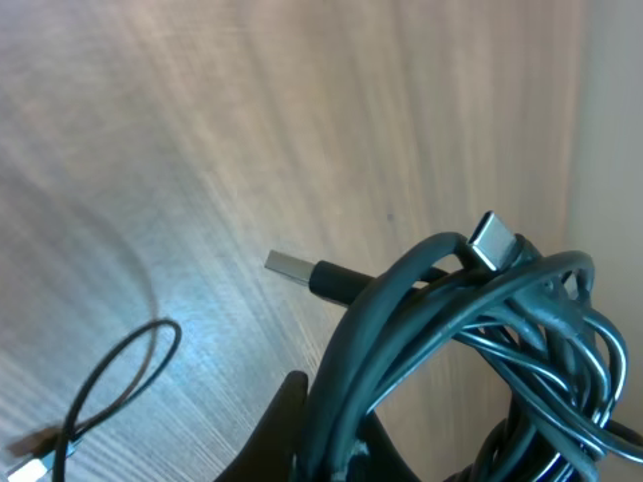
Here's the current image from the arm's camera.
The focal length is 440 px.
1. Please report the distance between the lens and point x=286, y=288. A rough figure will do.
About 30 centimeters from the camera.
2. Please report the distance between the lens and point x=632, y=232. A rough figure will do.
About 50 centimeters from the camera.
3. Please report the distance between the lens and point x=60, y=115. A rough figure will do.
About 18 centimeters from the camera.
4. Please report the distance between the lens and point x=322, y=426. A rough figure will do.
About 7 centimeters from the camera.
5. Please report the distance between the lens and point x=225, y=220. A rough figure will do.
About 25 centimeters from the camera.
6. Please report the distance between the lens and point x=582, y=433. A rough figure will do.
About 10 centimeters from the camera.
